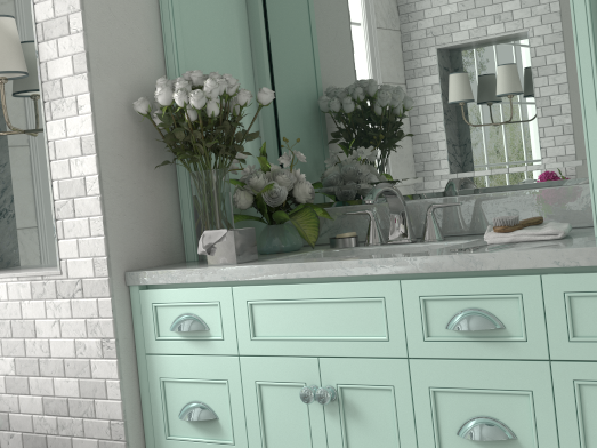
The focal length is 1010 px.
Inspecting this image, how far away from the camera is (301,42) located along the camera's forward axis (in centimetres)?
373

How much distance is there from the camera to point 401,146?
3517mm

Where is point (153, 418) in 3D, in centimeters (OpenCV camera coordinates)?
(-47, 63, 334)

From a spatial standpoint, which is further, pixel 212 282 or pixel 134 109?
pixel 134 109

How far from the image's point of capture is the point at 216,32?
146 inches

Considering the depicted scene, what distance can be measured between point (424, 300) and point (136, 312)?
43.0 inches

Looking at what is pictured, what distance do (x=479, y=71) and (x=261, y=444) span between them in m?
1.38

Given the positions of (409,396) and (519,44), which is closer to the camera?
(409,396)

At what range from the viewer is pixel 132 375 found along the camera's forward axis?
11.0ft

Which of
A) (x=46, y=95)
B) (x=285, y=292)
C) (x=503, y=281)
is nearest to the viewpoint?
(x=503, y=281)

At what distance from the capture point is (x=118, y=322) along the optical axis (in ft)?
10.9

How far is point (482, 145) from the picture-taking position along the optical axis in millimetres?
3330

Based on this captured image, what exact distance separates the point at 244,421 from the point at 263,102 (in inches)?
40.8

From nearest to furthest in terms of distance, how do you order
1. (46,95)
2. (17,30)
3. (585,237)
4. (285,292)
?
(585,237)
(285,292)
(46,95)
(17,30)

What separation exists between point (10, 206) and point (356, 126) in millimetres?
1356

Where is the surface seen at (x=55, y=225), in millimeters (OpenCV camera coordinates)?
(-822, 5, 3432)

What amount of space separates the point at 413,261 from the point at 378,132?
0.98 m

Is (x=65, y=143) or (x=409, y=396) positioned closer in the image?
(x=409, y=396)

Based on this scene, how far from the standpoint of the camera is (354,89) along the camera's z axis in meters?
3.61

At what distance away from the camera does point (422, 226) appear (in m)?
3.48

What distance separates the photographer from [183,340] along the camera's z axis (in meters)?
3.24

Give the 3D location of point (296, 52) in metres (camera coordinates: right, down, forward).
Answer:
(-0.01, -0.64, 3.75)

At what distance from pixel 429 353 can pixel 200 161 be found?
128cm
